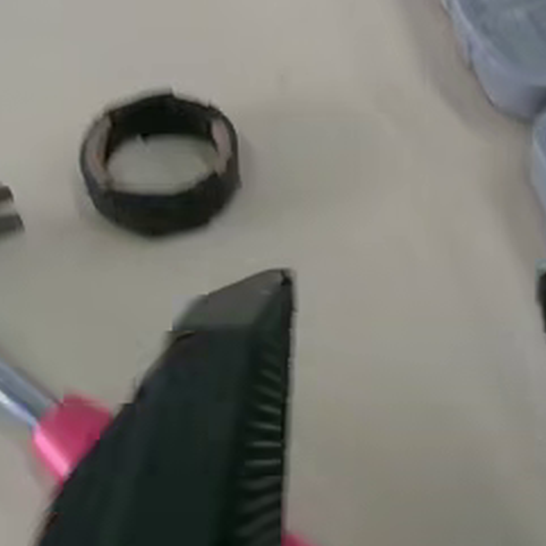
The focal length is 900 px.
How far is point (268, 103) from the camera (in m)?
0.276
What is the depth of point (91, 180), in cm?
23.9
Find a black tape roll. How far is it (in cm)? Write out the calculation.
Pixel: (159, 114)
Edge pixels: (80, 164), (239, 164)
Apparent size = 239 − 80 = 159 px
Actual size ≈ 4.3 cm
Distance = focal length × actual size ÷ apparent size = 900 × 4.3 ÷ 159 = 24.3 cm
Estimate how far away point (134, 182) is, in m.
0.256
